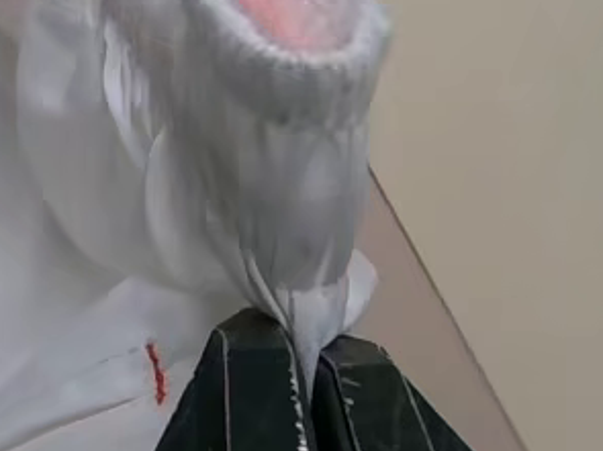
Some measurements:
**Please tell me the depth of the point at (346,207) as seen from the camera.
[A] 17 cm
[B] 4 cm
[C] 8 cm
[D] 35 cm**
C

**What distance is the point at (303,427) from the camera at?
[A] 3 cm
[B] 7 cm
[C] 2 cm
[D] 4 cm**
B

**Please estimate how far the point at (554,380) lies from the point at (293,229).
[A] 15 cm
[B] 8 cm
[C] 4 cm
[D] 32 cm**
D

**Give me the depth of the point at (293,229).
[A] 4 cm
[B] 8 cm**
B

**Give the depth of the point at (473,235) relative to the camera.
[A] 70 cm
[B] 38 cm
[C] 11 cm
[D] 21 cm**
B

